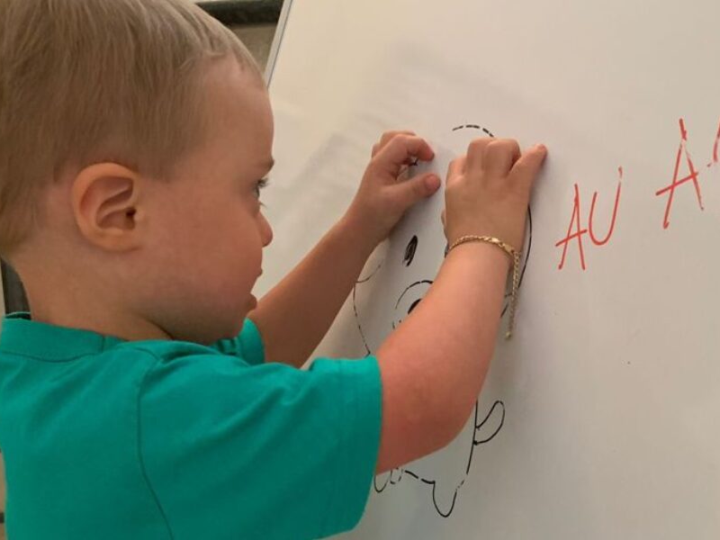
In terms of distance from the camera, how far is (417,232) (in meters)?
0.64

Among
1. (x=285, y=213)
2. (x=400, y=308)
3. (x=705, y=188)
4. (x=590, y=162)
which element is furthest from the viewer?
(x=285, y=213)

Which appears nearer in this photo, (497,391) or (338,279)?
(497,391)

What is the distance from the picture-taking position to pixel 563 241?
1.58ft

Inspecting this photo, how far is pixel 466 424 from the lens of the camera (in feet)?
1.76

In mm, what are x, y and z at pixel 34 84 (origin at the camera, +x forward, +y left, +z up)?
(500, 179, 103)

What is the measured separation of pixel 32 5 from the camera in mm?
505

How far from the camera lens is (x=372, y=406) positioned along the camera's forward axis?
0.48m

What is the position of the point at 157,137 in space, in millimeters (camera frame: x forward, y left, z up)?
(503, 114, 75)

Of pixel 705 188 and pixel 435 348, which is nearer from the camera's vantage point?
pixel 705 188

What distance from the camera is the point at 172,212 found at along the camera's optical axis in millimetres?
519

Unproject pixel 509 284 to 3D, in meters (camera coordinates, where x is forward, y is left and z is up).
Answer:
(0.52, -0.09, -0.01)

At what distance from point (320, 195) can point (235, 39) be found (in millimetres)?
237

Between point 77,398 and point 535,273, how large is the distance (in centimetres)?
27

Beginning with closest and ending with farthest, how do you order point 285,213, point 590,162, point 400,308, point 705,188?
point 705,188 < point 590,162 < point 400,308 < point 285,213

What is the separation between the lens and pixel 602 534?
421 millimetres

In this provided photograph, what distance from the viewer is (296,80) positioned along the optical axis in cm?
87

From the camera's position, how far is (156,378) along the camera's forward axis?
1.57 ft

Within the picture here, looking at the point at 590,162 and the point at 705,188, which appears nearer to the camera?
the point at 705,188

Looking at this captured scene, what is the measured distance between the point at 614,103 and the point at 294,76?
0.48m

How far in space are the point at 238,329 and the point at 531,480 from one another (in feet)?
0.75

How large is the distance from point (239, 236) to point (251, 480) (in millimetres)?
153

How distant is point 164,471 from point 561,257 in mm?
242
